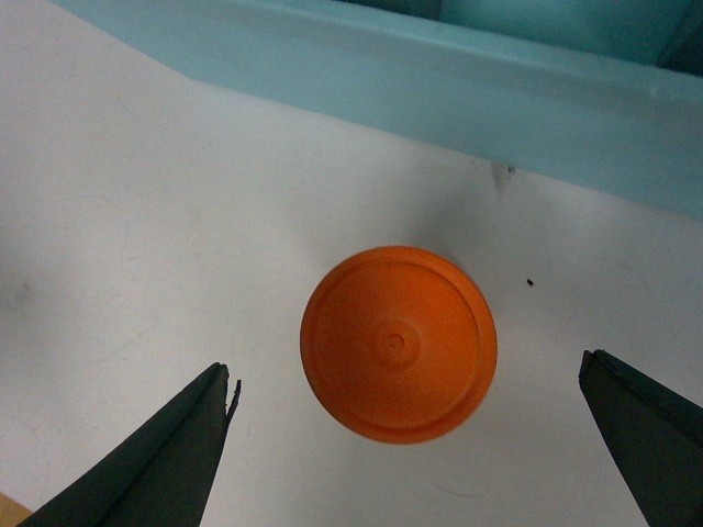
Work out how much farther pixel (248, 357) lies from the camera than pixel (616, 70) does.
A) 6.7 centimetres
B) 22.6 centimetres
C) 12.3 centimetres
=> C)
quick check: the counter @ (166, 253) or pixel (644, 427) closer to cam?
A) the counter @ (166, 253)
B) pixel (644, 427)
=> B)
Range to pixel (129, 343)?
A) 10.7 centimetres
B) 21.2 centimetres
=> B)
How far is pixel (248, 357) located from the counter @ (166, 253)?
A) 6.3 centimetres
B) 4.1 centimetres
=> A)
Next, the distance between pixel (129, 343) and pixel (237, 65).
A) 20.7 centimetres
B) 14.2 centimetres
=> B)
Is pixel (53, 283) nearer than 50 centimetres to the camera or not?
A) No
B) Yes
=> B)
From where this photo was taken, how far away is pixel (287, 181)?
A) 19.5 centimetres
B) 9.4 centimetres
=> A)
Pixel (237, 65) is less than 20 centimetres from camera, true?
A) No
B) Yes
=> B)
